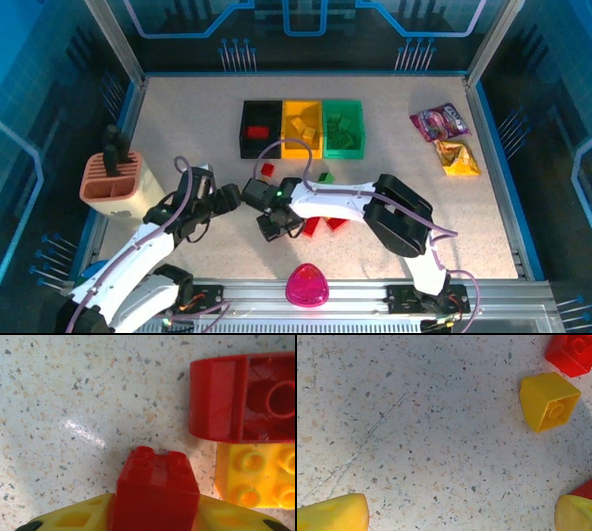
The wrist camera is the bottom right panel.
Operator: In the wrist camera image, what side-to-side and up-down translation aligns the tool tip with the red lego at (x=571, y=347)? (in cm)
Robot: Just 8.5cm to the right and 2.8cm up.
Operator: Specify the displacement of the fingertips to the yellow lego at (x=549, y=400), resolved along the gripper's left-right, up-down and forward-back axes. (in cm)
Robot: Move the gripper 5.9cm to the right, 0.2cm up and 9.3cm forward.
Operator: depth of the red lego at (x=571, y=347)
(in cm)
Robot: Roughly 20.0cm.
